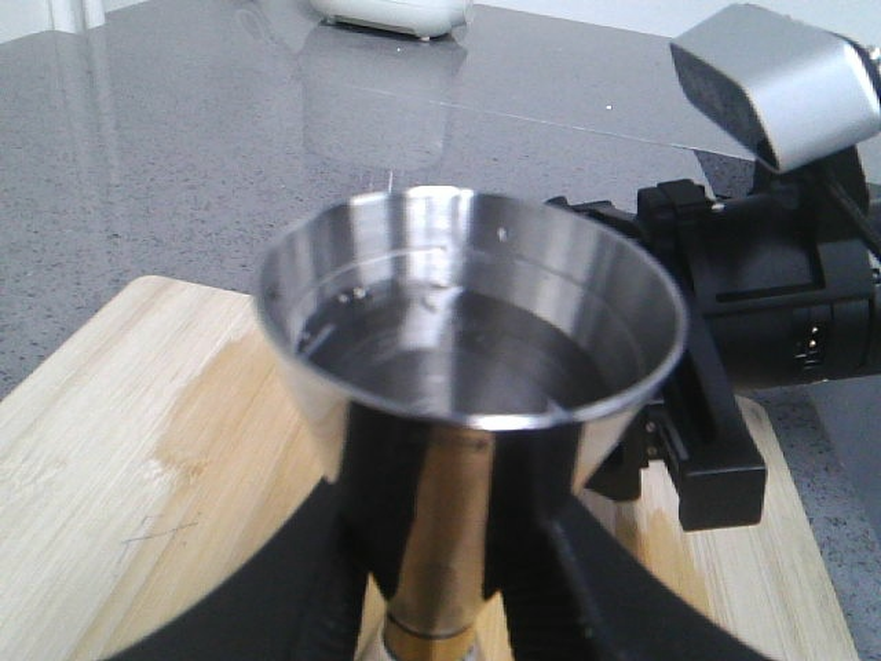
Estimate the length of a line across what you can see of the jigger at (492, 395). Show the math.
Physical size: about 4.2 cm
Endpoints: (323, 460), (684, 323)
Size in the image = sqrt((684 - 323)^2 + (460 - 323)^2) = 386 px
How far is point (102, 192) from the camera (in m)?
0.402
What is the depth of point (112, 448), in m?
0.219
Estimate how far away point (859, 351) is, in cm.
20.4
